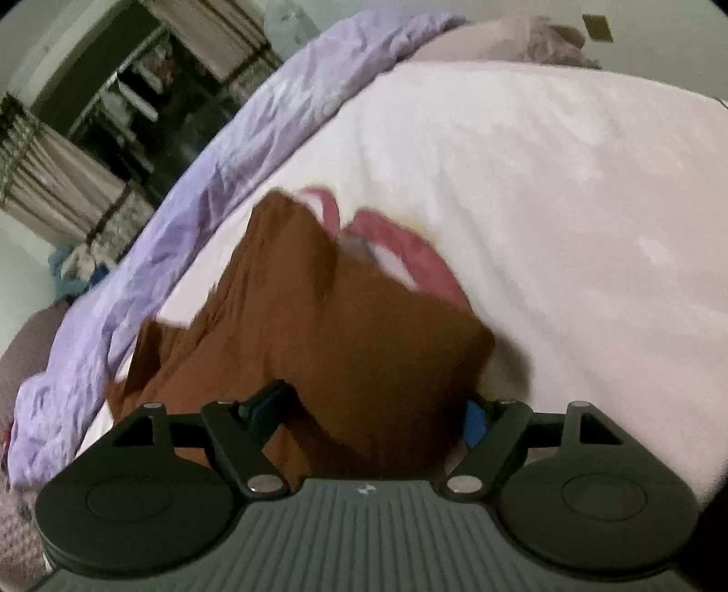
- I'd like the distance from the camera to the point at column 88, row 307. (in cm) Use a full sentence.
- In camera coordinates, the point at column 88, row 307 has a depth of 132.2 cm.
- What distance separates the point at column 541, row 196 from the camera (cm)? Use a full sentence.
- The distance from the camera to the point at column 541, row 196 is 16.9 cm.
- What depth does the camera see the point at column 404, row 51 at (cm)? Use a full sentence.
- Relative to the camera, the point at column 404, row 51 sits at a depth of 49.2 cm.
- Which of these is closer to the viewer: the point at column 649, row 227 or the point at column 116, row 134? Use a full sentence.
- Out of the point at column 649, row 227 and the point at column 116, row 134, closest to the camera is the point at column 649, row 227.
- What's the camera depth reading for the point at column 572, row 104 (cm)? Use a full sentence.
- The point at column 572, row 104 is at a depth of 18.9 cm.
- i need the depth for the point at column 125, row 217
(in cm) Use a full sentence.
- The point at column 125, row 217 sits 193.3 cm from the camera.
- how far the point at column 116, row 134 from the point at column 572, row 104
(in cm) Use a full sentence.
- The direct distance between the point at column 116, row 134 and the point at column 572, row 104 works out to 327.6 cm.
